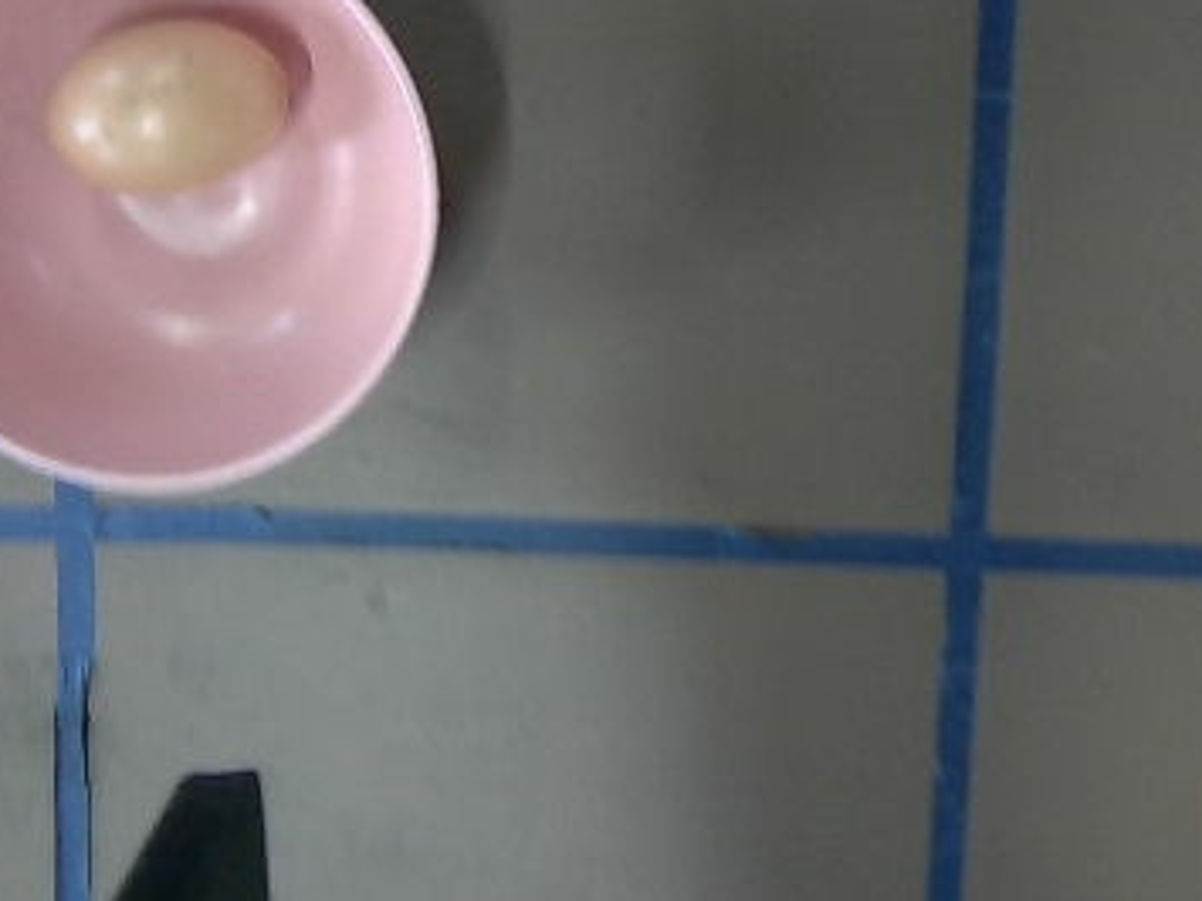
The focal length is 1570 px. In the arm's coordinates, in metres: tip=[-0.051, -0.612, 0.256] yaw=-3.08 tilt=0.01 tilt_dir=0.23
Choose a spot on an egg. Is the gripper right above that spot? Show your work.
Egg: at (167, 106)
Going straight down, the gripper lands at: (665, 350)
Gap right in the image ≈ -0.120 m
Gap up in the image ≈ 0.067 m
Image right, in the arm's axes = (cos(yaw), sin(yaw)) = (cos(-3.08), sin(-3.08)) = (-0.998, -0.062)
Image up, in the arm's axes = (-sin(yaw), cos(yaw)) = (0.062, -0.998)
Move = gap right × image right + gap up × image up = -0.120 × (-0.998, -0.062) + 0.067 × (0.062, -0.998) = (0.124, -0.059) m
Target = tip + move = (-0.051, -0.612) + (0.124, -0.059) = (0.073, -0.671) m
Distance to move = √(0.124² + (-0.059)²) = 0.137 m
Lined up (within 0.02 m)? 0.137 ≥ 0.02, so no
